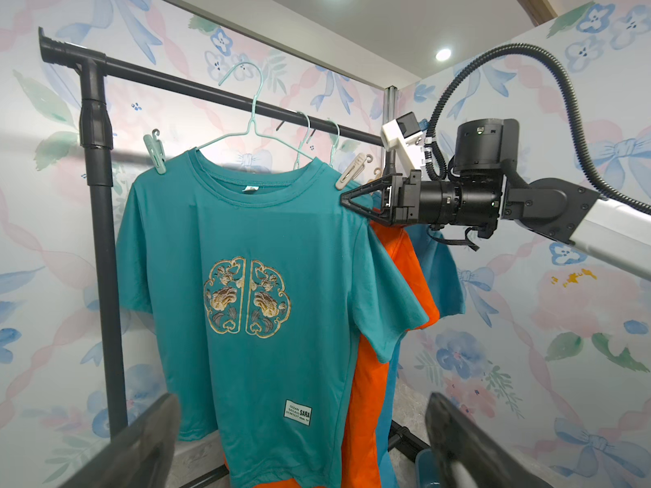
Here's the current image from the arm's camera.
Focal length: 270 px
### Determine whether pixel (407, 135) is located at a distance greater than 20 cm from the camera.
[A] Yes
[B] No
A

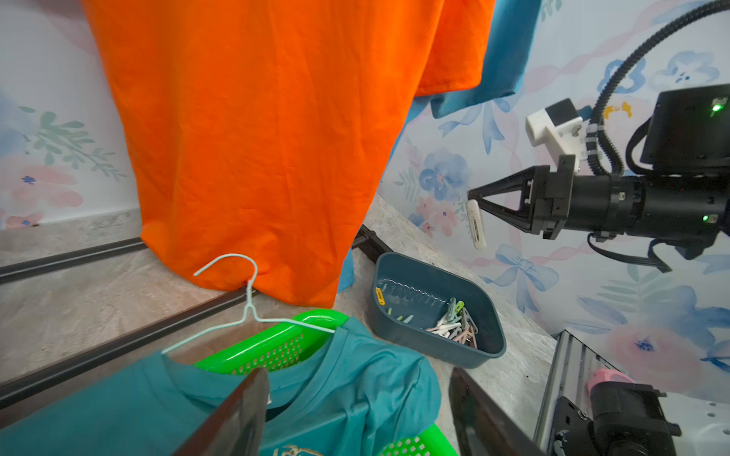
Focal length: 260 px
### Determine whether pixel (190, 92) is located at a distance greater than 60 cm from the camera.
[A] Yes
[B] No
B

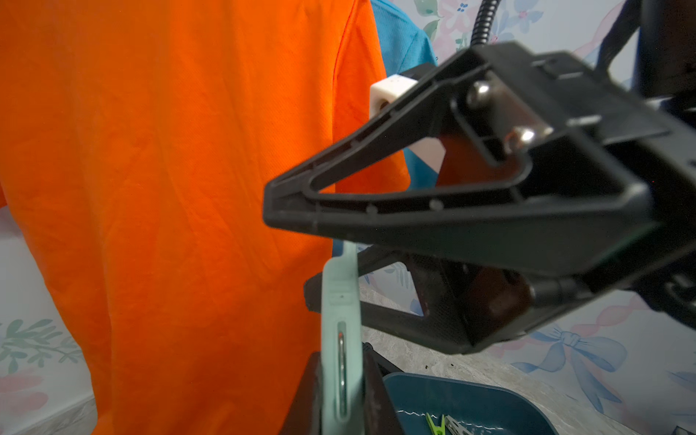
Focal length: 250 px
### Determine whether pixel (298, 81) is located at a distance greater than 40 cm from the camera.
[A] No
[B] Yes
A

